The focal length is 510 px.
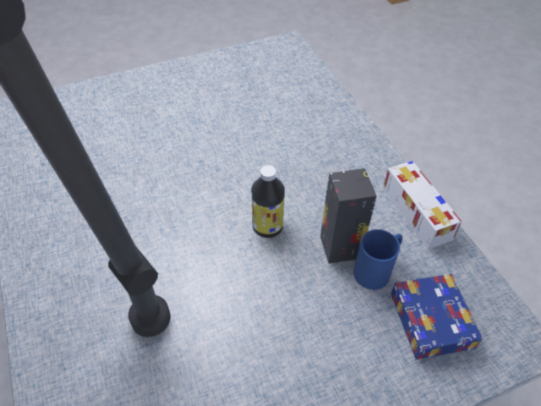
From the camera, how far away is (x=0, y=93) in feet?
8.37

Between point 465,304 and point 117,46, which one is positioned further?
point 117,46

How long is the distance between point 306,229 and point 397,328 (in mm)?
290

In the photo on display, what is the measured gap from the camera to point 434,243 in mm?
1099

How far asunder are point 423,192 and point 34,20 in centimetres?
272.9

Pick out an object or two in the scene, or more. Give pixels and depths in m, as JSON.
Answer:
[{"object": "box", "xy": [421, 205], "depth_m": 1.099}]

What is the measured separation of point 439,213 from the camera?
1085 mm

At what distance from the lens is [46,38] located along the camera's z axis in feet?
9.40

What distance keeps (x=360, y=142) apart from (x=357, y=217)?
1.310 ft

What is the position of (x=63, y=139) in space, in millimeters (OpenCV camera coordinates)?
(-235, -72, 583)

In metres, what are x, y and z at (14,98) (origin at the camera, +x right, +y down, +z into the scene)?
(-0.262, -0.107, 0.525)

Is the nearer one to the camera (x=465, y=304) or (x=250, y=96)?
(x=465, y=304)

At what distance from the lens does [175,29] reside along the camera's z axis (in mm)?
2937

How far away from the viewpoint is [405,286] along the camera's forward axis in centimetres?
99.8

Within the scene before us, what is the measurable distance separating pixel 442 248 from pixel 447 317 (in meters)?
0.20

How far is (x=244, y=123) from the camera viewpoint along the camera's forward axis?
1364mm

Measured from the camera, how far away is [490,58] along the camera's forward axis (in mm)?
2779

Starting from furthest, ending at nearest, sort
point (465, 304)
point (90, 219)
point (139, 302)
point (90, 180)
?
point (465, 304)
point (139, 302)
point (90, 219)
point (90, 180)
